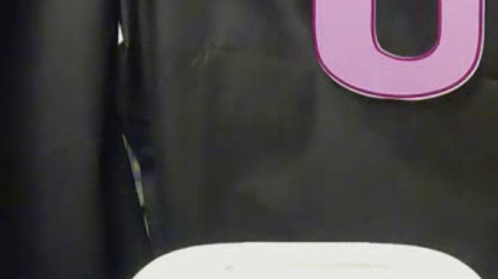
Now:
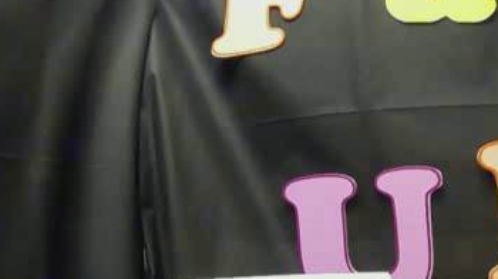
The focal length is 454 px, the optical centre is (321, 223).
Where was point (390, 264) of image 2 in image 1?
[429, 44]
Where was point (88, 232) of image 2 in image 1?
[50, 2]
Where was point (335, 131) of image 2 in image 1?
out of view
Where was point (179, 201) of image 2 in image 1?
out of view
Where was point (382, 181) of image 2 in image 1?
out of view
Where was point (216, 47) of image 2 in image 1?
out of view
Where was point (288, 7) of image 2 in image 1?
out of view
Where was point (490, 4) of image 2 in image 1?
out of view
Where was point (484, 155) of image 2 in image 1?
out of view
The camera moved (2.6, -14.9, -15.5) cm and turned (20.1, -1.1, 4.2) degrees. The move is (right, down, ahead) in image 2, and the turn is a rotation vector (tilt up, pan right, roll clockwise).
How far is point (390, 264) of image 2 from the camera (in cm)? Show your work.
Same point in image 1: (429, 44)
Lens distortion: too large to triangulate
Depth ≈ 79.4 cm
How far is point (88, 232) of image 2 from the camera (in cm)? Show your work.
Same point in image 1: (50, 2)
Lens distortion: too large to triangulate
Depth ≈ 71.5 cm
